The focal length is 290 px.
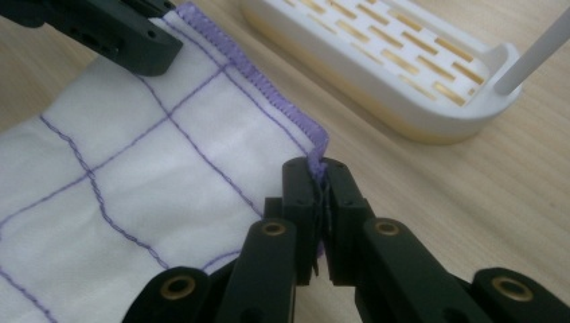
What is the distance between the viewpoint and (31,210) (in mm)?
102

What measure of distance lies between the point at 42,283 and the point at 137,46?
0.088 metres

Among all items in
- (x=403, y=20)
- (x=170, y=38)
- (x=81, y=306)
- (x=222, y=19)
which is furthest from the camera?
(x=222, y=19)

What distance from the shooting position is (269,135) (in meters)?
0.108

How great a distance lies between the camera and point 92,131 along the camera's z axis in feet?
0.375

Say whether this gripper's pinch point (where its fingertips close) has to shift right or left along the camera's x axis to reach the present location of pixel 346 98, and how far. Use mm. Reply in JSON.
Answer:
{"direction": "right", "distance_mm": 25}

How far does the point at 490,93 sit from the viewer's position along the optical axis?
0.127 metres

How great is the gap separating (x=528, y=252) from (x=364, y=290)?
0.345 feet

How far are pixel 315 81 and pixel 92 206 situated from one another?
12.1 cm

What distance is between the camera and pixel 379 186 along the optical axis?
139 millimetres

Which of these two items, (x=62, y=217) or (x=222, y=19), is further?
(x=222, y=19)

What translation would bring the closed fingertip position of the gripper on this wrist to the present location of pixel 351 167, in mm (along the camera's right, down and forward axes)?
(24, -4, 31)

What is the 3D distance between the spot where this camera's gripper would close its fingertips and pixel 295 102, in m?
0.060

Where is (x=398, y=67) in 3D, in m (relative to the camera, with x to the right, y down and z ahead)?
(0.059, -0.048, 0.151)

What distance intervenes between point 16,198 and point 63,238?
2.7 centimetres

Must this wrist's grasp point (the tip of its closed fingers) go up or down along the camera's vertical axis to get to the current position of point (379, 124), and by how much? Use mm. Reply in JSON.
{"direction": "up", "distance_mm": 26}

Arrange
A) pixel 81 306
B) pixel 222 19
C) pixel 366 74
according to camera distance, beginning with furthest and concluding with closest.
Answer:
pixel 222 19 > pixel 366 74 > pixel 81 306

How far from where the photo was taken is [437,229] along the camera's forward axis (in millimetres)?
131

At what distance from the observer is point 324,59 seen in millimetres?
152

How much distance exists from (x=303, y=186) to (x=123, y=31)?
8.8 cm

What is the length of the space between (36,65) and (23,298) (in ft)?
0.472

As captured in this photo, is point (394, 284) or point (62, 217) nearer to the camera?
point (394, 284)

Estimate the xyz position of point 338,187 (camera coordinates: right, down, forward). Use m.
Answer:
(0.015, 0.007, 0.081)

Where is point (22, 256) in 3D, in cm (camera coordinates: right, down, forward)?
(-8.7, 3.2, 9.7)

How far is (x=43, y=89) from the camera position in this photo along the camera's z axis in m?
0.167

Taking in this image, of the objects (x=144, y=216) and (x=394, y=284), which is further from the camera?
(x=144, y=216)

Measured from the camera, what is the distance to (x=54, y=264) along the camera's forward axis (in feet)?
0.315
